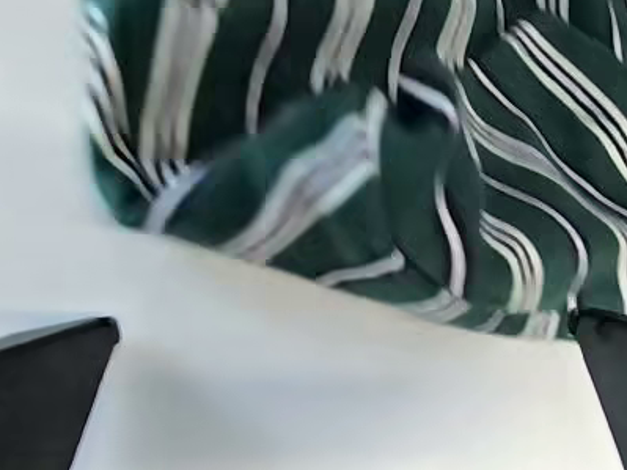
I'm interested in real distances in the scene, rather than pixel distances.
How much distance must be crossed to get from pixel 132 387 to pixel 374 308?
2.23 inches

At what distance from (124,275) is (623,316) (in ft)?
0.324

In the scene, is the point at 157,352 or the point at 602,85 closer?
the point at 157,352

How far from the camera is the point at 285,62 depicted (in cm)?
12.4

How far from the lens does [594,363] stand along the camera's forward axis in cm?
8.4

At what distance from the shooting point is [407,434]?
0.367ft

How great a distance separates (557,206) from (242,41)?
9.8 centimetres

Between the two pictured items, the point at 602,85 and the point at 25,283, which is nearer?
the point at 25,283

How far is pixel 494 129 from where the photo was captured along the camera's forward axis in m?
0.141

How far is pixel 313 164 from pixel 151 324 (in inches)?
2.02

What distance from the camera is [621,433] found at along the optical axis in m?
0.075

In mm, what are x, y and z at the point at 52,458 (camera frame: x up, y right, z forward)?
(-36, -42, 79)

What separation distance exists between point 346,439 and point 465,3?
0.437ft

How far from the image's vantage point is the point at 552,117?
0.474 feet

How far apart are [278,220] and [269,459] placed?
2.14 inches

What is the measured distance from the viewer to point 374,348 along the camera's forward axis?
11.5 centimetres

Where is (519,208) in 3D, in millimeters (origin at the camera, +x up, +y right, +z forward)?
(8, 59, 133)

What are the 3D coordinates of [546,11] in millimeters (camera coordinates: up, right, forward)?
(73, 76, 155)

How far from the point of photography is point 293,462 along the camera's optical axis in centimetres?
10.4

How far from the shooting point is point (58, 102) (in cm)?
11.2
